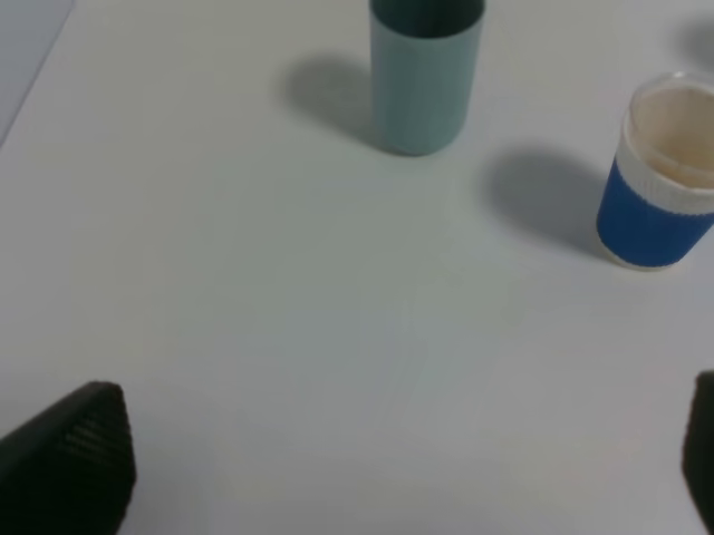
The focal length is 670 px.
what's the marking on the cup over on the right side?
It has a wide blue band around its lower part, with a white band above it.

Find the depth of the blue cup seen at 657,188.
~33.2 centimetres

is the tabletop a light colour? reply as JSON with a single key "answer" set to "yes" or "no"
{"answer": "yes"}

Find the distance between the surface at 55,128 and the teal tumbler seen at 424,79.
~25.5 centimetres

Measure the straight-line distance from the surface at 329,387 to the surface at 407,183.
~14.7 centimetres

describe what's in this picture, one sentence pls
Two cups, one plain teal and one blue and white, stand on a pale surface, with dark gripper fingers at the lower left and right edges.

